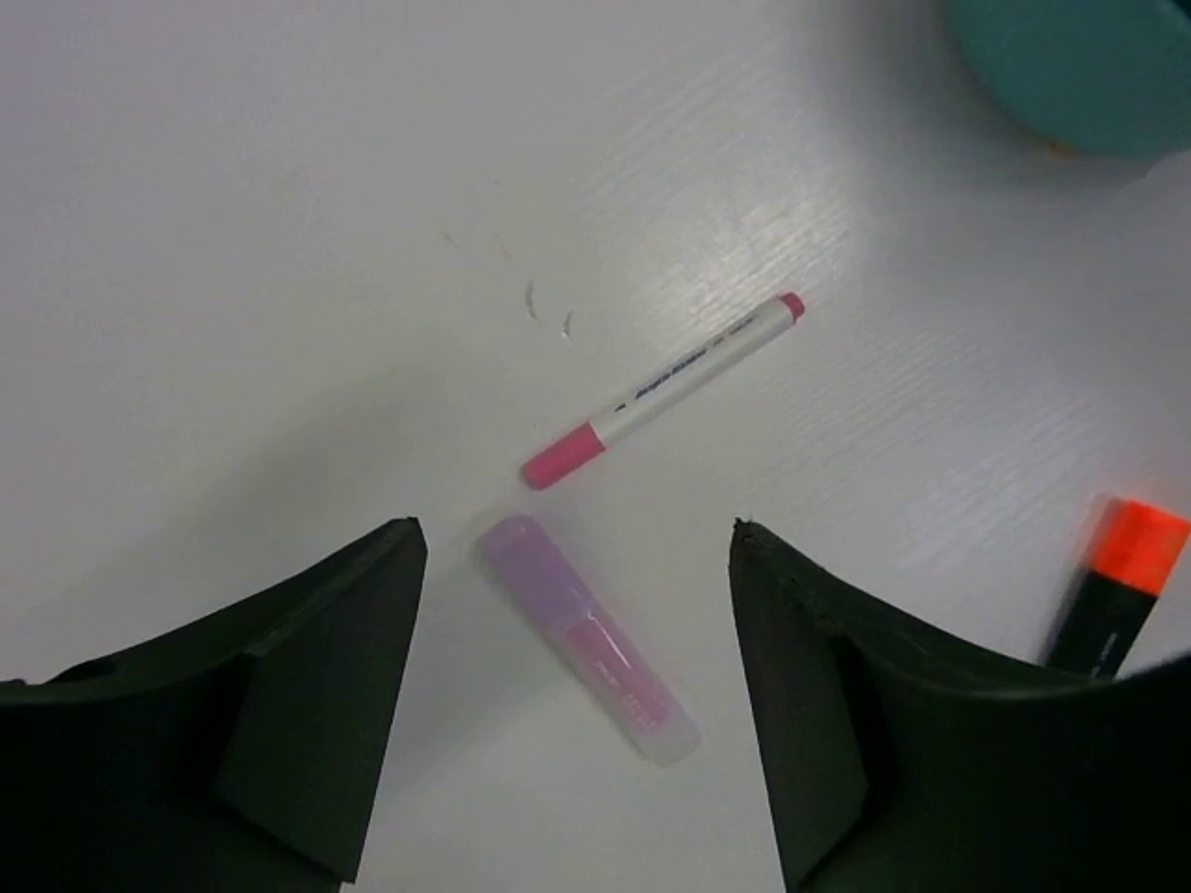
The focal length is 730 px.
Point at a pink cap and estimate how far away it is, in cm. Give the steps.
Position in the image: (581, 445)
Edges: (527, 481), (596, 435)
Size in the image = √((596 - 527)² + (481 - 435)²) = 83 px
True size ≈ 3.2 cm
Depth = focal length × true size / size in the image = 730 × 3.2 / 83 = 28.1 cm
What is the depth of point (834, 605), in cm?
9.6
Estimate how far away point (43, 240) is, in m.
0.27
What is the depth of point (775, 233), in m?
0.28
